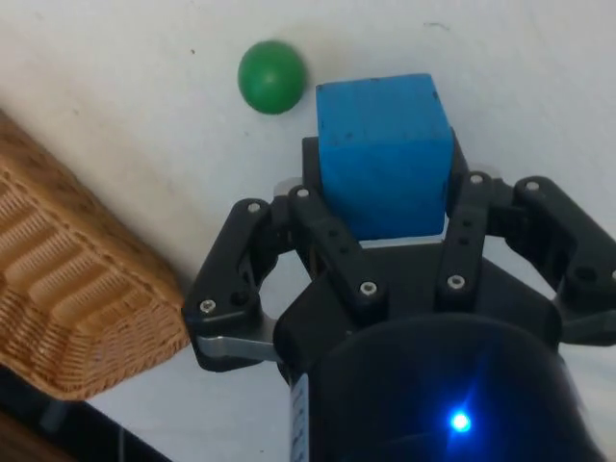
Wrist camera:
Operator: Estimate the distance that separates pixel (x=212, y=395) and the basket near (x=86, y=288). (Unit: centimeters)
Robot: 19.6 cm
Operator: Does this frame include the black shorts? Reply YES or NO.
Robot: NO
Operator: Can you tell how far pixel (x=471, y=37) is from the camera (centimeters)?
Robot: 36.0 cm
